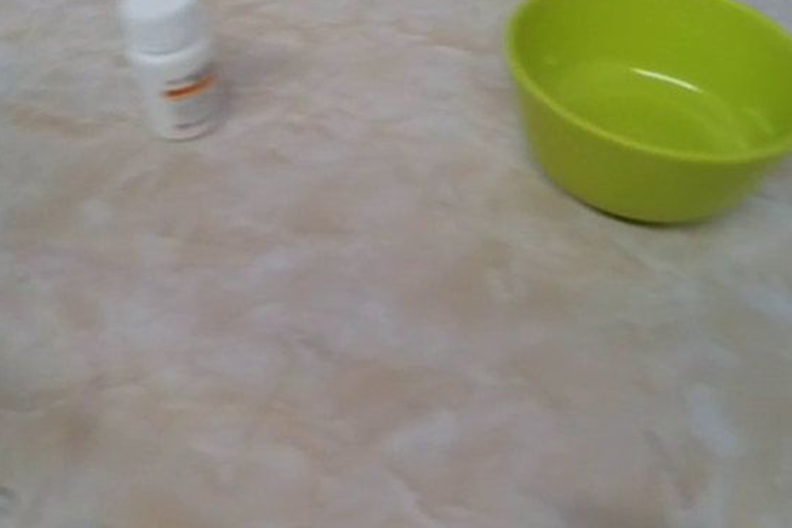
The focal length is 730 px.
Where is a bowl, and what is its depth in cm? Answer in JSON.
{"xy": [664, 94], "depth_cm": 27.3}
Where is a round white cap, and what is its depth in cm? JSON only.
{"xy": [160, 12], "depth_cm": 24.8}
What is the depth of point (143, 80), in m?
0.27
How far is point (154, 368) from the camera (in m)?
0.23
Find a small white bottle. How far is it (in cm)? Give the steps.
Pixel: (169, 44)
Endpoints: (134, 68), (213, 49)
Size in pixels = √((213 - 134)² + (68 - 49)²) = 81 px
Actual size ≈ 3.1 cm
Depth = focal length · actual size / size in pixels = 730 · 3.1 / 81 = 27.9 cm
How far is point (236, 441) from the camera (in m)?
0.21
